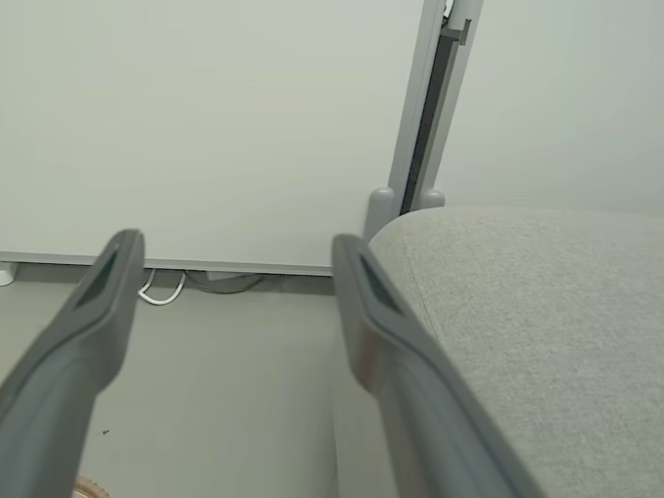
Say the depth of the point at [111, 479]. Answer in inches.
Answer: I'd estimate 21.9 in.
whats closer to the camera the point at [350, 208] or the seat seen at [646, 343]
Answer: The seat seen at [646, 343], I think.
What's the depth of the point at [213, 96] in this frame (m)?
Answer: Maybe 0.671 m.
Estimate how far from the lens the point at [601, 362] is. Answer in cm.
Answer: 32.5 cm from the camera.
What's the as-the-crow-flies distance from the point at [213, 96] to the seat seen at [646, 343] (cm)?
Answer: The distance is about 57.2 cm.
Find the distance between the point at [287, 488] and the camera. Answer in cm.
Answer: Depth: 59.5 cm.
